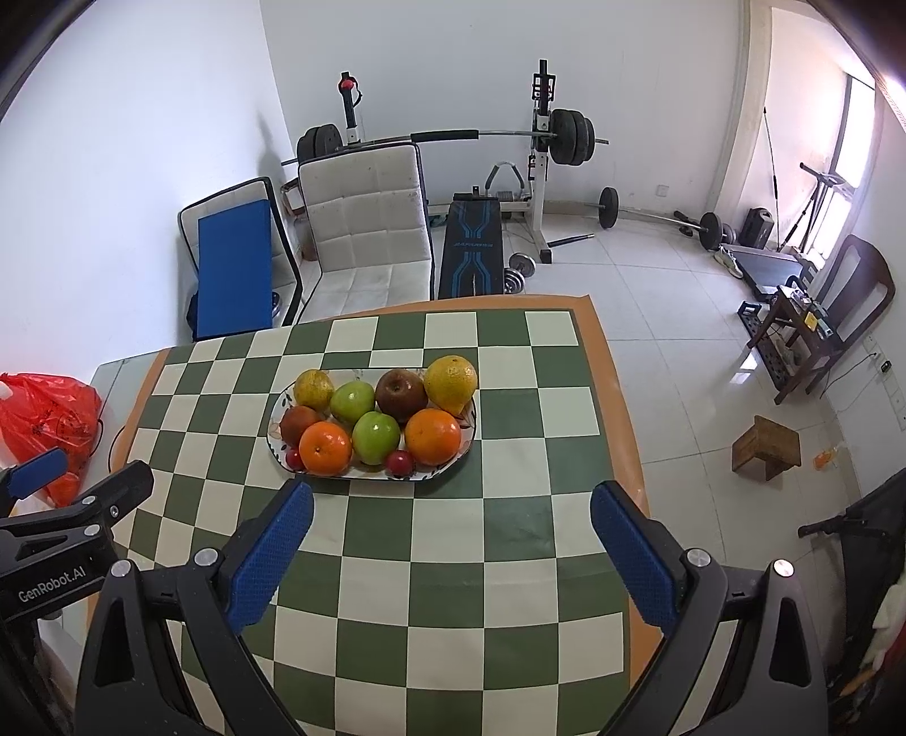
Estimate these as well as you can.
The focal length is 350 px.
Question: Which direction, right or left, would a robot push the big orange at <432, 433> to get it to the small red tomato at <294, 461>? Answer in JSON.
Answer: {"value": "left"}

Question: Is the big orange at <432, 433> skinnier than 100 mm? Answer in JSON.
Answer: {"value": true}

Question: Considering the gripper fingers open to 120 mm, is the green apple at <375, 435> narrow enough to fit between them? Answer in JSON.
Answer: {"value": true}

